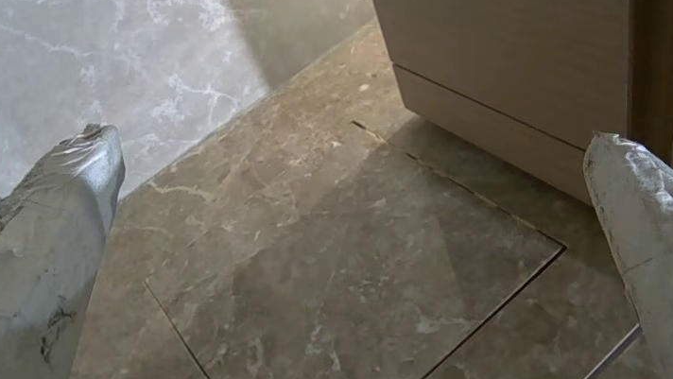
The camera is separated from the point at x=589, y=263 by 50.2cm.
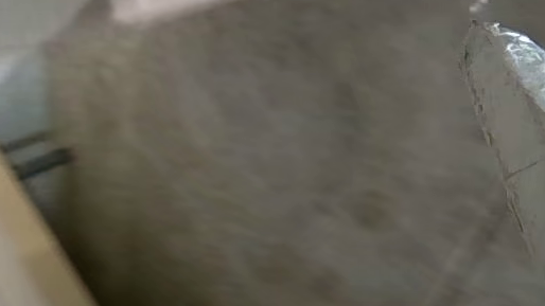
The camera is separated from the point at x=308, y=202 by 49.7cm.
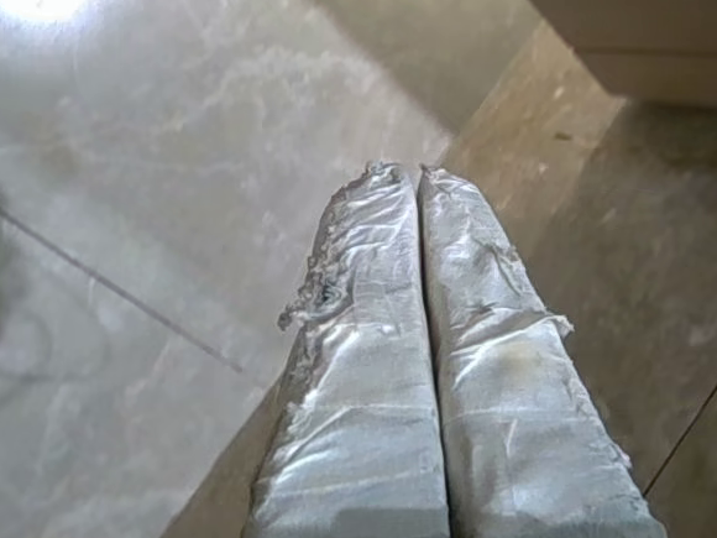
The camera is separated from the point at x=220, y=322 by 82.5cm.
